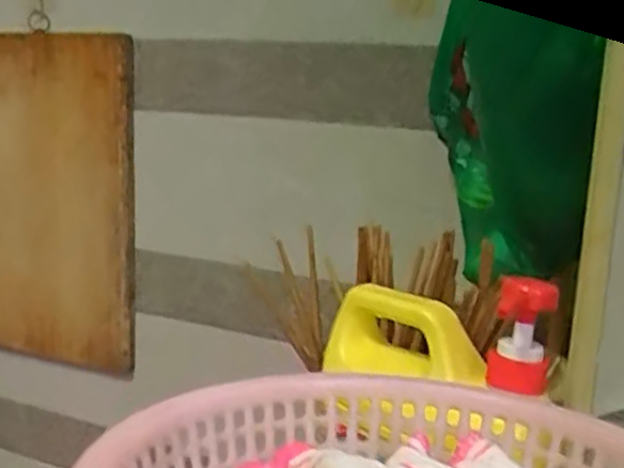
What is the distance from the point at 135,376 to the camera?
44.68 inches

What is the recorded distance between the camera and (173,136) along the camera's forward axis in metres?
1.051

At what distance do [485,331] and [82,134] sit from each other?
2.424ft

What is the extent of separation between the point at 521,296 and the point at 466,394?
8.9 cm

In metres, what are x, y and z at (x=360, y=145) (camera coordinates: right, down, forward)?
(0.057, -0.103, 0.871)

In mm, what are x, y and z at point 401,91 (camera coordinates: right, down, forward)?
(102, -163, 853)

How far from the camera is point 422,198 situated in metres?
0.787

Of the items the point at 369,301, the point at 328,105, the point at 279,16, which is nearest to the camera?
the point at 369,301

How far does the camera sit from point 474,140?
67.2 cm

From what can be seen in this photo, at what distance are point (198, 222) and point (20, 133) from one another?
33.3 cm

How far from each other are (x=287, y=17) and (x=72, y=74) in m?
0.474

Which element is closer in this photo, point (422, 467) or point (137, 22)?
point (422, 467)

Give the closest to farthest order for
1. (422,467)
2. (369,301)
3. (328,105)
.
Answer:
(422,467) → (369,301) → (328,105)

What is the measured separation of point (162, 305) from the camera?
1.044m

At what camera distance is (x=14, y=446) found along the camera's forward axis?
1277 millimetres

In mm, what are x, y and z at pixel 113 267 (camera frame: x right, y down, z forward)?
(-292, 50, 1090)

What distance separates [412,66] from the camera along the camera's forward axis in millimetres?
843

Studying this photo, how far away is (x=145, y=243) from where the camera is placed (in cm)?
106.8

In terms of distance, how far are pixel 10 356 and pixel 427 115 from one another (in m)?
0.811

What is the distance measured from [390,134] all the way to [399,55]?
0.349 feet

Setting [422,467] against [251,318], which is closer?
[422,467]

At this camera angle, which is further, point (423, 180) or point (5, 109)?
point (5, 109)

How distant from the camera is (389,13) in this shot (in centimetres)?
82.5
